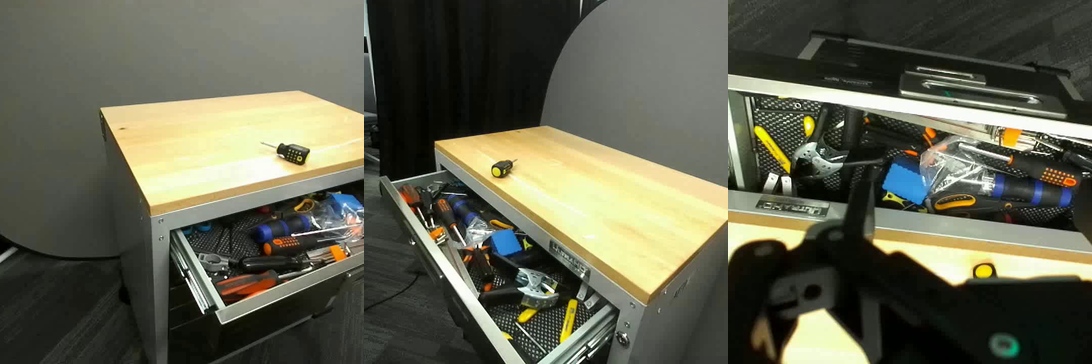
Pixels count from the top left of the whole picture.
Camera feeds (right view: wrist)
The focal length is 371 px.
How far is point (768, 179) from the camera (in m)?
0.56
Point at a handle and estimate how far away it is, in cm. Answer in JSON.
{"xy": [981, 95], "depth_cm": 46.7}
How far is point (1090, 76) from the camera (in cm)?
134.4
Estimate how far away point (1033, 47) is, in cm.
129.2
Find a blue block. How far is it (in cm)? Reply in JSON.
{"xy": [905, 180], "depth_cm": 55.1}
